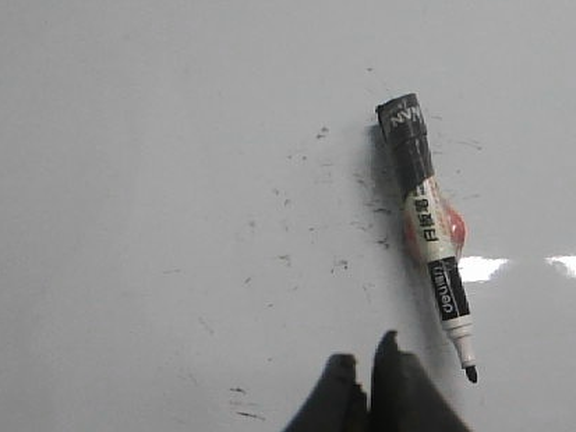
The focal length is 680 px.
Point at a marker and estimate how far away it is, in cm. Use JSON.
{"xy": [430, 257], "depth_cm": 31.9}
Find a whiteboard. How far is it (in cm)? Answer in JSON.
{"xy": [98, 152], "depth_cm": 35.4}
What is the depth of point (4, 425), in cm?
34.6
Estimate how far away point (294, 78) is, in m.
0.354
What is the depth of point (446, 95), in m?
0.353
